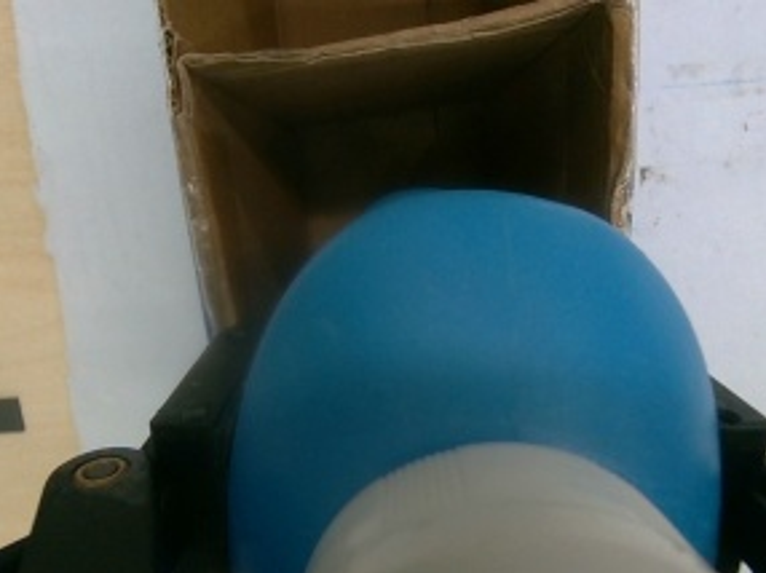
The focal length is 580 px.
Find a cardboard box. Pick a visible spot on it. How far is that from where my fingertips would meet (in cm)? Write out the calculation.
Where the fingertips would meet: at (424, 361), depth ≈ 11.4 cm
Cardboard box: at (357, 62), depth ≈ 13.9 cm
Forward = object depth - fingertip depth = 13.9 - 11.4 = 2.5 cm
Right of the fingertips ≈ -1.4 cm
Down from the fingertips ≈ -7.0 cm
Total distance = sqrt(forward^2 + right^2 + down^2) = sqrt(2.5^2 + (-1.4)^2 + (-7.0)^2) = 7.6 cm
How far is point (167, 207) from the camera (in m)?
0.305
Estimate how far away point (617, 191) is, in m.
0.133
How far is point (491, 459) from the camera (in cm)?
6.3
